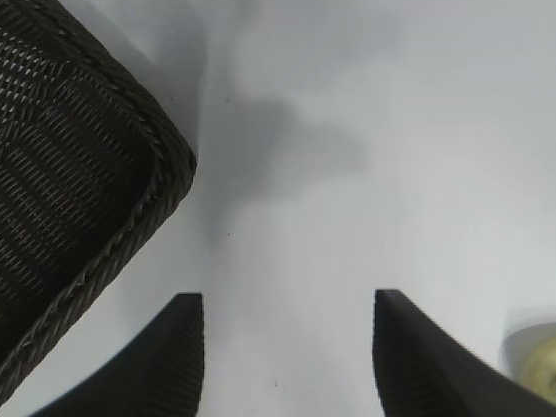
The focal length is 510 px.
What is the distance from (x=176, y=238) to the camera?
0.347m

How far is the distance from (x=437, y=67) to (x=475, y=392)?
27.0cm

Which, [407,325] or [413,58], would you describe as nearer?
[407,325]

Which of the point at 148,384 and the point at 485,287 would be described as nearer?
the point at 148,384

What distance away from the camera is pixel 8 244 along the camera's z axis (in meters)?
0.356

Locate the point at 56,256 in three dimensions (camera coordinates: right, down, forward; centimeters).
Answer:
(-15.4, 3.3, 36.1)

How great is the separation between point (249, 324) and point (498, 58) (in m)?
0.222

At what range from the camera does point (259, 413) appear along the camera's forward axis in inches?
12.77

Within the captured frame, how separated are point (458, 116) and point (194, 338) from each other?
24.7cm

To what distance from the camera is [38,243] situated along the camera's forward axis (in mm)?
363

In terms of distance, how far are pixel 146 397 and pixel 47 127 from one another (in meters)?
0.325

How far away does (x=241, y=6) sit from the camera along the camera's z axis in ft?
1.140

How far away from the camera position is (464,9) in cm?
31.0

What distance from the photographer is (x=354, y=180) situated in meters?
0.320

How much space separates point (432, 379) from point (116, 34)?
356mm

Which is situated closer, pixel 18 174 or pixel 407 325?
pixel 407 325

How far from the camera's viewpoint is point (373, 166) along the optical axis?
0.318 meters

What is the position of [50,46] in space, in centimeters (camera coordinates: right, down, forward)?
(-15.4, -11.0, 34.7)

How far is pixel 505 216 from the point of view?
29.7cm

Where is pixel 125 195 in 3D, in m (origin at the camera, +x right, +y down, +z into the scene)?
(-0.102, -0.009, 0.344)

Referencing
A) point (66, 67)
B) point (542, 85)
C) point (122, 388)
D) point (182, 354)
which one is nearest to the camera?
point (122, 388)

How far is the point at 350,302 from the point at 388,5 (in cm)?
18.7

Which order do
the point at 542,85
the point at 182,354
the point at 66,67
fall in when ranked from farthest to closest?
1. the point at 66,67
2. the point at 542,85
3. the point at 182,354
